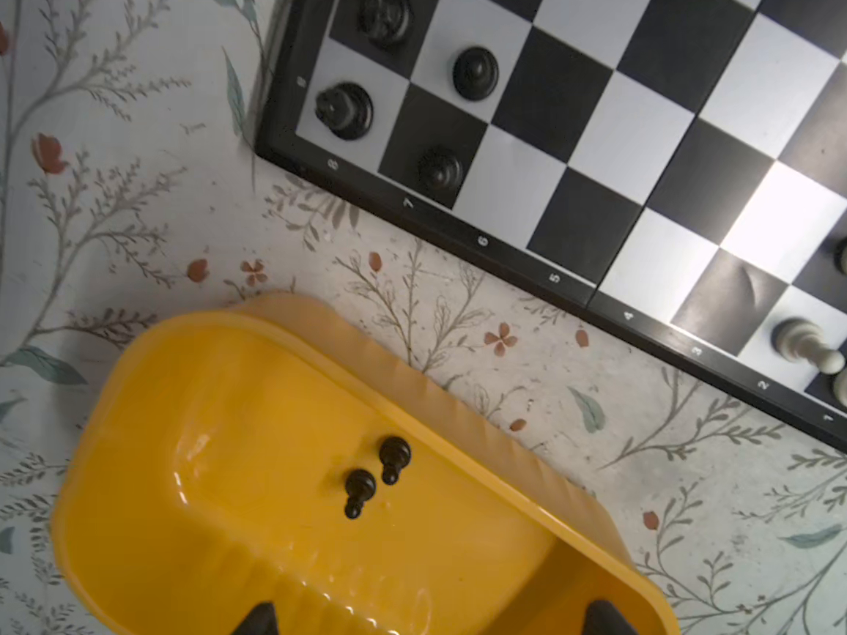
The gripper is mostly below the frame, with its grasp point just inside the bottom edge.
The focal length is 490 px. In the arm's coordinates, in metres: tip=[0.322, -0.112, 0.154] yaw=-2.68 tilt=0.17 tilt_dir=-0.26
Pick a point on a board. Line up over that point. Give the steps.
Board: pixel (677, 99)
Going straight down, the gripper lands at: (462, 353)
Gap right in the image ~ 0.072 m
Gap up in the image ~ 0.098 m
Image right, in the arm's axes = (cos(yaw), sin(yaw)) = (cos(-2.68), sin(-2.68)) = (-0.895, -0.445)
Image up, in the arm's axes = (-sin(yaw), cos(yaw)) = (0.445, -0.895)
Move = gap right * image right + gap up * image up = 0.072 * (-0.895, -0.445) + 0.098 * (0.445, -0.895) = (-0.021, -0.120) m
New position = tip + move = (0.322, -0.112) + (-0.021, -0.120) = (0.301, -0.232) m
Distance to move = sqrt((-0.021)**2 + (-0.120)**2) = 0.122 m
Already lined up (within 0.02 m)? 0.122 >= 0.02, so no
